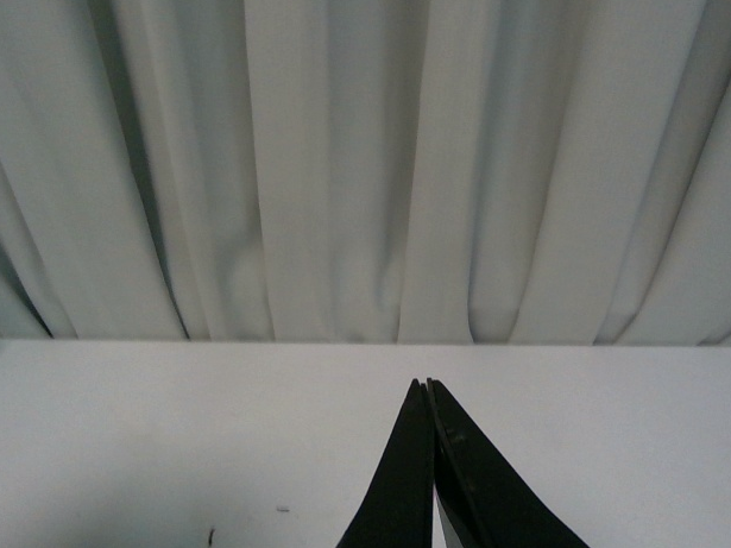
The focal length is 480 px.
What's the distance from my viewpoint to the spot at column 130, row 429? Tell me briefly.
Its depth is about 44.9 centimeters.
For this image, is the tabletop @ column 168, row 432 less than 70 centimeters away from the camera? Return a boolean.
true
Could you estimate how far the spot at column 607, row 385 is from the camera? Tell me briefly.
About 48.9 centimeters from the camera.
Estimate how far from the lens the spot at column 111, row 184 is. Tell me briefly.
Looks like 44.6 centimeters.
